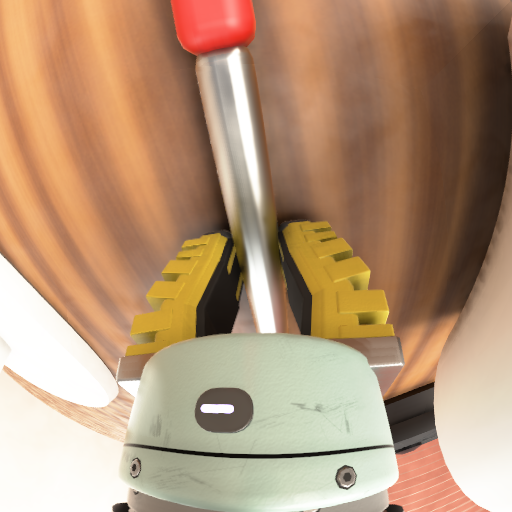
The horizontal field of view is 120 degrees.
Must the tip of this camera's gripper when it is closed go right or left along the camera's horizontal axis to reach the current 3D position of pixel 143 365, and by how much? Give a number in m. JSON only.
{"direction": "left", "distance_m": 0.033}

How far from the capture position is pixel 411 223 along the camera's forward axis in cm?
12.5

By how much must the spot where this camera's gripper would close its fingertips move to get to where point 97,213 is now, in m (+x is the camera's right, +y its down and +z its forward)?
(-0.096, -0.030, 0.005)

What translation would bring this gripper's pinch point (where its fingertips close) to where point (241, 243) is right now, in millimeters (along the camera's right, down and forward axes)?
(-8, -10, -10)

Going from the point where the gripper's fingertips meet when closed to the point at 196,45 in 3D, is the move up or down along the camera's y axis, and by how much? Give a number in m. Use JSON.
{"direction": "up", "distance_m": 0.074}

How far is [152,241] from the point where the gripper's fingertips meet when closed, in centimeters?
6.6

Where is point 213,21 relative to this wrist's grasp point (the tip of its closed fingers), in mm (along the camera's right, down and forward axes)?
(-15, -77, -68)

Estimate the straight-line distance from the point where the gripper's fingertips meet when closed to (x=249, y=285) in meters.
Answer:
0.013

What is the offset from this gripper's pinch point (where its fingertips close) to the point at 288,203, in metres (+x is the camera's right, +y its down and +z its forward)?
(0.015, -0.031, 0.003)

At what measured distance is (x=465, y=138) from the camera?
9.0cm

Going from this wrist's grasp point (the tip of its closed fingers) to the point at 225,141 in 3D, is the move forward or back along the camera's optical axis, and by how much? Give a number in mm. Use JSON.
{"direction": "back", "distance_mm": 37}

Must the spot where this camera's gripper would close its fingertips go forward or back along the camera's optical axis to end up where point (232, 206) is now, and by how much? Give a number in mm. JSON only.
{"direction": "back", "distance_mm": 20}

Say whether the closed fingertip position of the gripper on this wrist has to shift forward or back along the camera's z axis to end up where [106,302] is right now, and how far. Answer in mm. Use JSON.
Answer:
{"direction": "forward", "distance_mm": 52}

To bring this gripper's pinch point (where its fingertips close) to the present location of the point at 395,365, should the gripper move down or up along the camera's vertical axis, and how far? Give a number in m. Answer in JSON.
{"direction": "down", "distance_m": 0.022}

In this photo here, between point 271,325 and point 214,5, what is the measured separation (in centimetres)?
15.4

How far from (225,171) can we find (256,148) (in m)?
0.015

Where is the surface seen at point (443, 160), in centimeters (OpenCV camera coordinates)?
(10.4, -5.3, 10.0)

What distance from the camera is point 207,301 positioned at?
84mm

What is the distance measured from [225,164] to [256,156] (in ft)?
0.039

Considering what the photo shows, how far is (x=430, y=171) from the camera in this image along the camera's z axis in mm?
105
